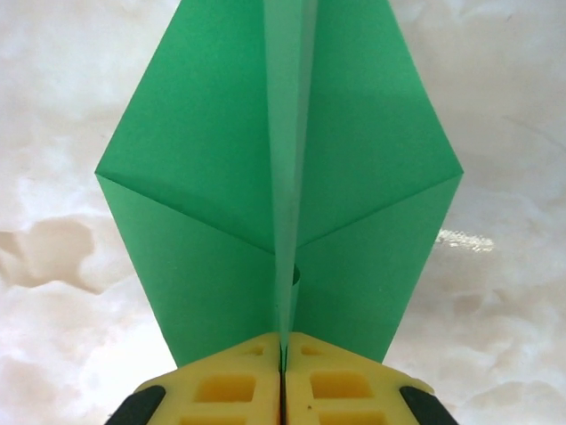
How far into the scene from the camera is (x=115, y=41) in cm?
12.3

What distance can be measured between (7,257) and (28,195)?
2.5 centimetres

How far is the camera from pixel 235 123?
9.2 cm

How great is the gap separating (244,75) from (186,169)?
0.029 metres

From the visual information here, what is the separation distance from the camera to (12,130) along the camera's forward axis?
0.416 feet

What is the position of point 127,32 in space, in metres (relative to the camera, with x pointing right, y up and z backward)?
(-0.055, 0.063, -0.123)

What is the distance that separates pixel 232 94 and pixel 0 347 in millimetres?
132

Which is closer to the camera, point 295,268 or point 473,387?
point 295,268

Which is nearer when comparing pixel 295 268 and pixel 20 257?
pixel 295 268

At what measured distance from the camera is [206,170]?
0.092 metres

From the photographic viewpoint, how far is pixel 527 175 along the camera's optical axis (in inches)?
4.69

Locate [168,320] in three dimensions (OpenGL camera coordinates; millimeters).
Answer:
(-34, -32, -103)

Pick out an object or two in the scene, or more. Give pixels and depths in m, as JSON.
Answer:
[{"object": "paper plane", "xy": [282, 177], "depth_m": 0.090}]

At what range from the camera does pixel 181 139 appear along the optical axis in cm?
9.2

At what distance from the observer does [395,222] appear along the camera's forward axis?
99mm

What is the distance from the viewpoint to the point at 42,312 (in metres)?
0.130
